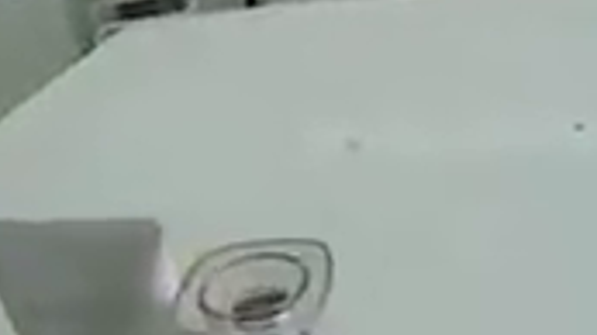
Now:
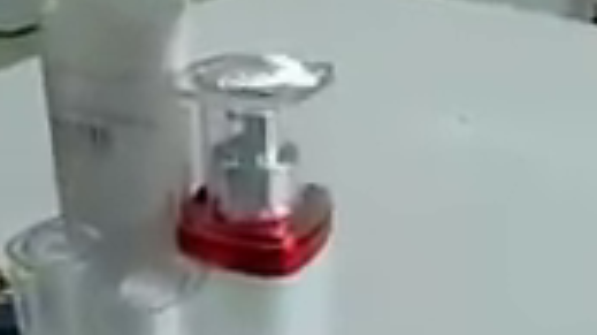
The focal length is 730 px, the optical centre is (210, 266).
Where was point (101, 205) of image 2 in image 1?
out of view
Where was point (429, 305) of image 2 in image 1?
out of view
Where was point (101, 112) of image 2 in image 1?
out of view
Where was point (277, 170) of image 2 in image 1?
out of view
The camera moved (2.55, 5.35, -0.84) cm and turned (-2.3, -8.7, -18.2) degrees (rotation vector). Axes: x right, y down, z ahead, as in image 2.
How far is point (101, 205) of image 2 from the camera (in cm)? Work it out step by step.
In image 1: out of view, so can't triangulate
Estimated depth ≈ 21.8 cm
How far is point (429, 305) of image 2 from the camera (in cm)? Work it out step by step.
In image 1: out of view, so can't triangulate
Estimated depth ≈ 37.6 cm
